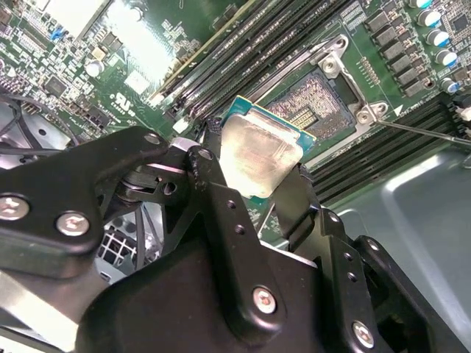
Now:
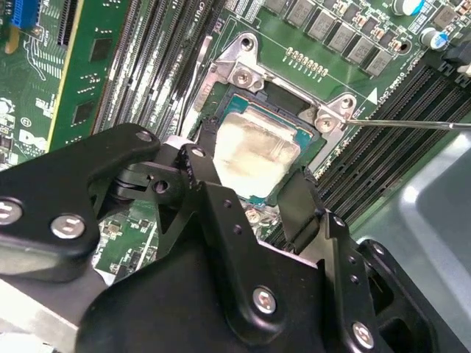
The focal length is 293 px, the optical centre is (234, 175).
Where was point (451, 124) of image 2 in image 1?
[452, 137]
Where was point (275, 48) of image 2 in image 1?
[356, 53]
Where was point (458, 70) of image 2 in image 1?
[456, 110]
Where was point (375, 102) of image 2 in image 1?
[397, 114]
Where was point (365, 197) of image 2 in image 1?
[361, 180]
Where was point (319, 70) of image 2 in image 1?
[375, 79]
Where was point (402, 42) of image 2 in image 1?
[431, 81]
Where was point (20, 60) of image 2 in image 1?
out of view
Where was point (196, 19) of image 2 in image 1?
[316, 12]
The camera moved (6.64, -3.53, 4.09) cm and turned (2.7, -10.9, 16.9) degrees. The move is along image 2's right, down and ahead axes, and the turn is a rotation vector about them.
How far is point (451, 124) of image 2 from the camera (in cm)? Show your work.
Match in image 1: (452, 137)
Lens distortion: small
Corrected for the turn = (452, 137) rotated by (-2.7, 10.9, -16.9) degrees = (526, 64)
Parallax in x = 526 - 451 = 75 px
Pixels from centre = 526 - 234 = 292 px
Depth = (focal length · move right - pixels from centre · move ahead) / parallax = (293 · 6.64 - 292 · 4.09) / 75 = (1945.52 - 1194.28) / 75 = 751.24 / 75 = 10.0 cm
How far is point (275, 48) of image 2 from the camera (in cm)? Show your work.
Match in image 1: (356, 53)
Lens distortion: small
Corrected for the turn = (356, 53) rotated by (-2.7, 10.9, -16.9) degrees = (380, 18)
Parallax in x = 380 - 275 = 105 px
Pixels from centre = 380 - 234 = 146 px
Depth = (focal length · move right - pixels from centre · move ahead) / parallax = (293 · 6.64 - 146 · 4.09) / 105 = (1945.52 - 597.14) / 105 = 1348.38 / 105 = 12.8 cm
